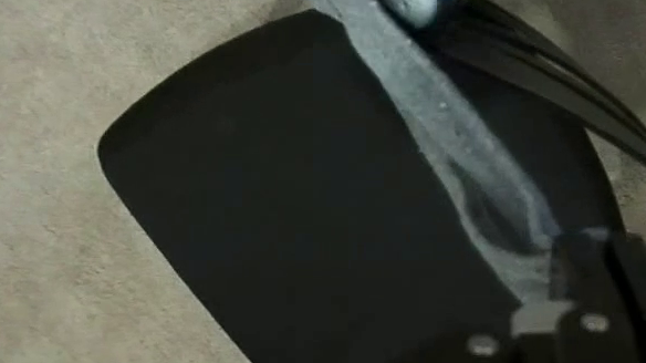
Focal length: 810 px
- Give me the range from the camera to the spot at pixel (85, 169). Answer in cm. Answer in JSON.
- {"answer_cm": 143.7}
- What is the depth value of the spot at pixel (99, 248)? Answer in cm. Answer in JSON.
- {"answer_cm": 150.5}
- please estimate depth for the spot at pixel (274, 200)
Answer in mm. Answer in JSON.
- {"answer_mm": 780}
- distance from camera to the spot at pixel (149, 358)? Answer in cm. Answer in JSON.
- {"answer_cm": 159.0}
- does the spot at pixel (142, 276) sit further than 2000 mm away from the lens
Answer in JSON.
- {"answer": false}
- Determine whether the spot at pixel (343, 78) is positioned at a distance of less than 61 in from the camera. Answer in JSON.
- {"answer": true}
